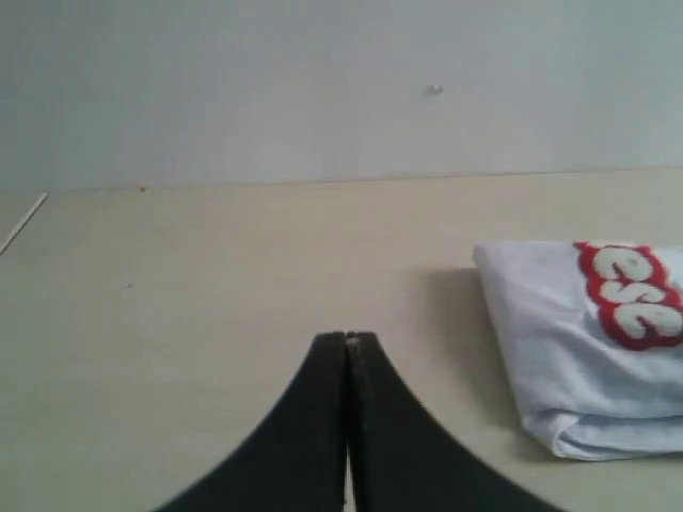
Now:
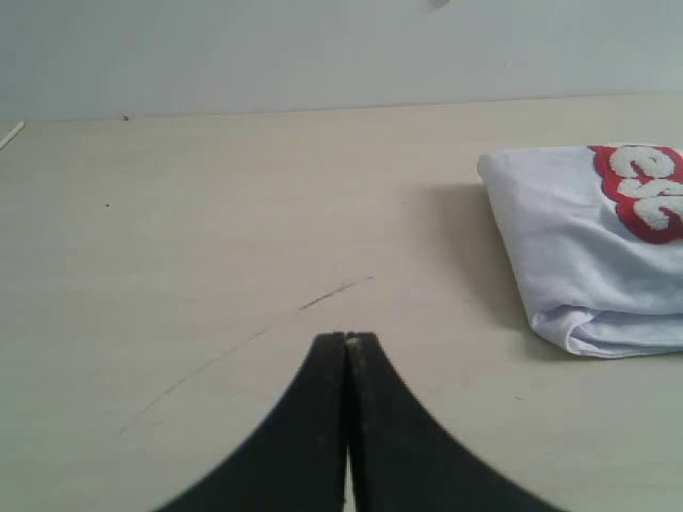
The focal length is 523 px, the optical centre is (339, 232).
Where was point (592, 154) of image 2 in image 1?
[577, 253]
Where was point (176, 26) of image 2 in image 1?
[194, 110]
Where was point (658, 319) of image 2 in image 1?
[637, 422]
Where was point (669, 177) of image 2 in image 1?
[647, 281]
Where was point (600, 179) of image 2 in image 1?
[584, 281]
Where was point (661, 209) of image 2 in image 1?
[638, 319]
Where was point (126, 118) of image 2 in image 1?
[142, 189]
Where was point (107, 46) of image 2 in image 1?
[128, 127]
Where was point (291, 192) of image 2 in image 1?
[300, 275]
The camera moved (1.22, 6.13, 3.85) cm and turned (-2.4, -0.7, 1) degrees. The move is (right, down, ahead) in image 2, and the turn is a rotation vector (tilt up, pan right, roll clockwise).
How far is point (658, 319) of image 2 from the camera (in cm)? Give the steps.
Same point in image 1: (637, 422)
Lens distortion: small
With the camera's turn undone = (637, 422) rotated by (2.4, 0.7, -1) degrees = (644, 394)
Disparity in y = 394 - 319 = 75 px
Pixels from centre = 394 - 232 = 162 px
Depth = (focal length · move down - pixels from centre · move ahead) / disparity = (523 · 6.13 - 162 · 3.85) / 75 = (3205.99 - 623.7) / 75 = 2582.29 / 75 = 34.4 cm
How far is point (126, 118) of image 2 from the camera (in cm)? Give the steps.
Same point in image 1: (142, 189)
Lens distortion: small
With the camera's turn undone = (142, 189) rotated by (2.4, 0.7, -1) degrees = (148, 170)
Disparity in y = 170 - 118 = 52 px
Pixels from centre = 170 - 232 = -62 px
Depth = (focal length · move down - pixels from centre · move ahead) / disparity = (523 · 6.13 - (-62) · 3.85) / 52 = (3205.99 - (-238.7)) / 52 = 3444.69 / 52 = 66.2 cm
